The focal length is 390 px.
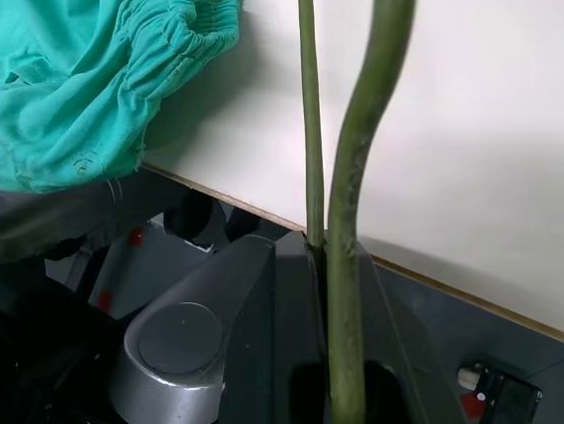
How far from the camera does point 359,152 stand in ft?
0.197

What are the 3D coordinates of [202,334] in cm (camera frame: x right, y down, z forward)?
(-5.4, 8.3, 26.5)

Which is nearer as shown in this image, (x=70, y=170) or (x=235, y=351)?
(x=235, y=351)

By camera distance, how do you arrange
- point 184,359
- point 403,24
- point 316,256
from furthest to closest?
1. point 184,359
2. point 316,256
3. point 403,24

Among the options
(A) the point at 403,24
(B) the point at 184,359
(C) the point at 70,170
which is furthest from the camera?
(B) the point at 184,359

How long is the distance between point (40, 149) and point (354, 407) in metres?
0.160

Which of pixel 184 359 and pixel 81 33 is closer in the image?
pixel 81 33

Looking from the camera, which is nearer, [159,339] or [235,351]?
[235,351]

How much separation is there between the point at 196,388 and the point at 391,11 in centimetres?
23.8

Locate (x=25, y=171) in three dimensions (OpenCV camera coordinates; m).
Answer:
(-0.109, -0.017, 0.161)

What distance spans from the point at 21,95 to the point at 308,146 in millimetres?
140

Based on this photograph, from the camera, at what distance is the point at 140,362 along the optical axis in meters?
0.245

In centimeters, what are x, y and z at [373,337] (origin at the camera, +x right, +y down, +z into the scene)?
(1.4, 2.0, 6.2)

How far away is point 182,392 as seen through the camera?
0.776 ft

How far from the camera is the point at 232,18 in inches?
5.59

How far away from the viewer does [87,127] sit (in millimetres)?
148

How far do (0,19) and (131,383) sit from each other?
0.713 feet

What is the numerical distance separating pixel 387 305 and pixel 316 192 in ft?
0.103

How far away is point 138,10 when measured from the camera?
0.136 meters

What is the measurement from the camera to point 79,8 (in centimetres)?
16.3

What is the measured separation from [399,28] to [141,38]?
4.26 inches

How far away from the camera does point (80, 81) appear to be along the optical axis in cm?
14.8

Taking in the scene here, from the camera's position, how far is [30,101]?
0.525 feet
